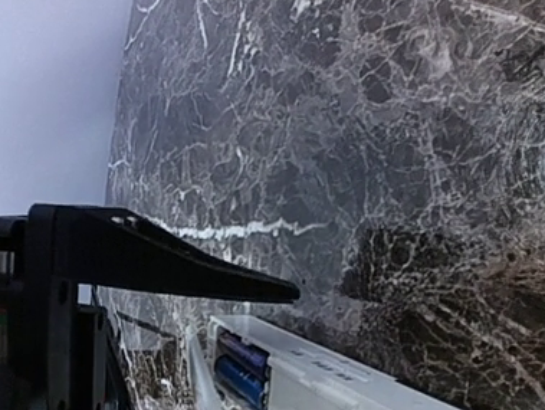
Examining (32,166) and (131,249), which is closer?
(131,249)

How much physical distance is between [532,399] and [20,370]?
137 millimetres

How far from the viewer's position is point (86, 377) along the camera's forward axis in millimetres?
171

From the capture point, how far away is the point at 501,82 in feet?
0.365

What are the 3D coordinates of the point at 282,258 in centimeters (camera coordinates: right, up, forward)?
(0.4, -2.2, 20.1)

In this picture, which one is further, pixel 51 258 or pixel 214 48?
pixel 214 48

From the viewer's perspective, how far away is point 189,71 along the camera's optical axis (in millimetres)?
343

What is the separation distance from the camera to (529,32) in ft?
0.339

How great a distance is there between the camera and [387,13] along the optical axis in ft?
0.500

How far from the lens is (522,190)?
10.5 cm

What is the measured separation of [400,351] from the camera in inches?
5.32

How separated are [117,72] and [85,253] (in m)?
0.600

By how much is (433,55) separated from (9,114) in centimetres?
65.0

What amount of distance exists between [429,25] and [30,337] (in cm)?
14.8

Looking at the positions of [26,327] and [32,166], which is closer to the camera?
[26,327]

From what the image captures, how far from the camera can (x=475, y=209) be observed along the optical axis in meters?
0.117

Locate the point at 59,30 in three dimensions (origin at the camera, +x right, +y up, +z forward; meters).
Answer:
(-0.297, 0.255, 0.631)

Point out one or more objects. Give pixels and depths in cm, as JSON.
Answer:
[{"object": "batteries", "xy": [245, 376], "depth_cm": 16.8}]
